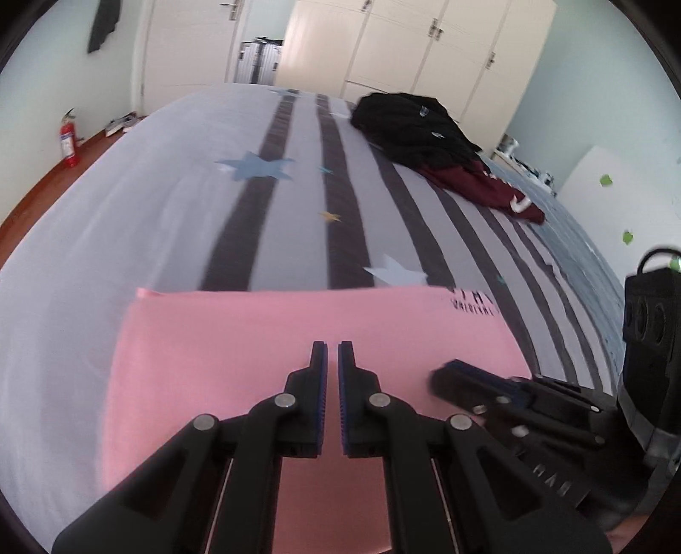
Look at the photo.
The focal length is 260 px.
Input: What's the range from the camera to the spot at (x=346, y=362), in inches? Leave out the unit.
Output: 4.0
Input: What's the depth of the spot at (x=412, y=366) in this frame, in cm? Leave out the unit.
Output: 15.8
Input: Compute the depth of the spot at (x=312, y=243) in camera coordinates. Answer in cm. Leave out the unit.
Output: 24.1
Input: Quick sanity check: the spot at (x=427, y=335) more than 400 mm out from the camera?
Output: No.
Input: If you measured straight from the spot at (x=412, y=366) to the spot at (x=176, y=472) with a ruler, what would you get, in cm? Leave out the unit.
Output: 14.4
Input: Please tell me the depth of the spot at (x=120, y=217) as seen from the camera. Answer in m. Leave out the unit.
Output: 0.195
